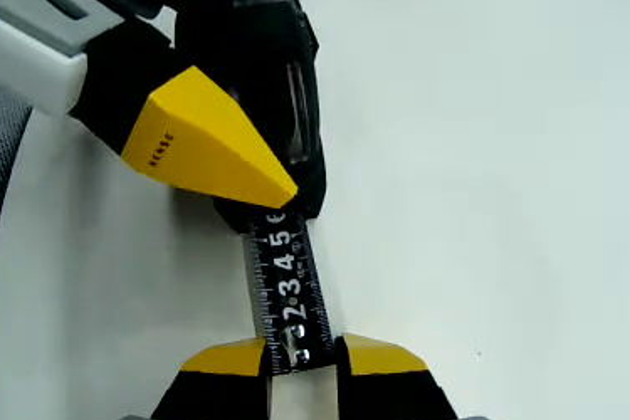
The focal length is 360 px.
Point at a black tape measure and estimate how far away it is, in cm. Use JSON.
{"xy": [283, 274], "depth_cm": 11.7}
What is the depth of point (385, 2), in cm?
23.8
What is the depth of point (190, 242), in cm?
14.9
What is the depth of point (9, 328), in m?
0.126
